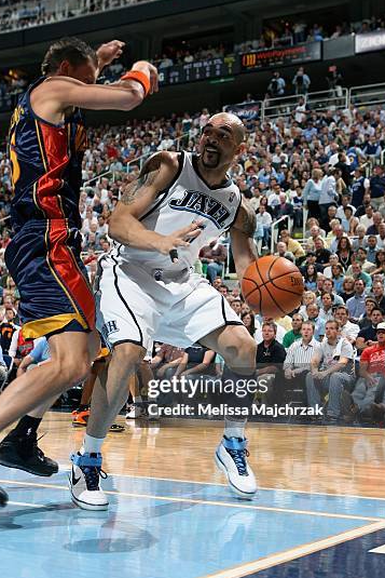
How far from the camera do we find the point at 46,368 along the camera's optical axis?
3436mm

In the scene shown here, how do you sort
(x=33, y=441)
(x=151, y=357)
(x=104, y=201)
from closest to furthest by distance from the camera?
(x=33, y=441) → (x=151, y=357) → (x=104, y=201)

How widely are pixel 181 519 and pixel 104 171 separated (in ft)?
63.5

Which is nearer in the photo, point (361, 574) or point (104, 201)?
point (361, 574)

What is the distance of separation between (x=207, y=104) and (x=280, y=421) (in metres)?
21.9

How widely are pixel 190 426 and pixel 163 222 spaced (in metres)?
5.22

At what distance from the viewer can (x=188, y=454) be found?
6.47 meters

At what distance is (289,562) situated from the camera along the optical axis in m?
2.90

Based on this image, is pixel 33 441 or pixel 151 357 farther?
pixel 151 357

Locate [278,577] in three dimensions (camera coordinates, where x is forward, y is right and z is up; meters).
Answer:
(2.70, 0.28, -0.93)

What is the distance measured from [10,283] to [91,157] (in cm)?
975

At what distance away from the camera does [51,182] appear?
3.72 metres

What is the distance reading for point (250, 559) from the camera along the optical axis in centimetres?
298

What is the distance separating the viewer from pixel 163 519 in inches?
148

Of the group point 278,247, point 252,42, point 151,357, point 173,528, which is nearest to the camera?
point 173,528

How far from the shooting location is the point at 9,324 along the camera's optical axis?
12799 millimetres

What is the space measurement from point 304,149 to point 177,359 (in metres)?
7.99

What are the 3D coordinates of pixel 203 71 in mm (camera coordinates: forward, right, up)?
(27565, 358, 7204)

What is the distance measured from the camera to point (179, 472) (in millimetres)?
5333

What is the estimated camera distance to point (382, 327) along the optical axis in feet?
30.7

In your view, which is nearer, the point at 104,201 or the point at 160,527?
the point at 160,527

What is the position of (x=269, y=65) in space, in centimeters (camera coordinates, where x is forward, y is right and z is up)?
(2580, 238, 694)

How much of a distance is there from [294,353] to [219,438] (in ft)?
7.11
